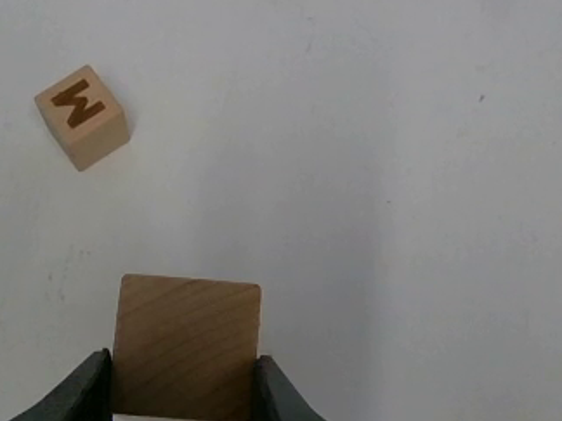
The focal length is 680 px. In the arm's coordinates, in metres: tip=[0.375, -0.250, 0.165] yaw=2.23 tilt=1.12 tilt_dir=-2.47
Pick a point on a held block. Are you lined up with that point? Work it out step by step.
Held block: pixel (188, 345)
Going straight down, the gripper lands at: (182, 368)
Offset right in the image: about 0.002 m
Offset up in the image: about 0.002 m
Image right, in the arm's axes = (cos(yaw), sin(yaw)) = (cos(2.23), sin(2.23)) = (-0.612, 0.790)
Image up, in the arm's axes = (-sin(yaw), cos(yaw)) = (-0.790, -0.612)
Move = offset right * image right + offset up * image up = 0.002 * (-0.612, 0.790) + 0.002 * (-0.790, -0.612) = (-0.003, 0.000) m
Target = tip + move = (0.375, -0.250) + (-0.003, 0.000) = (0.372, -0.250) m
Distance to move = sqrt((-0.003)^2 + 0.000^2) = 0.003 m
Lined up (within 0.02 m)? 0.003 < 0.02, so yes
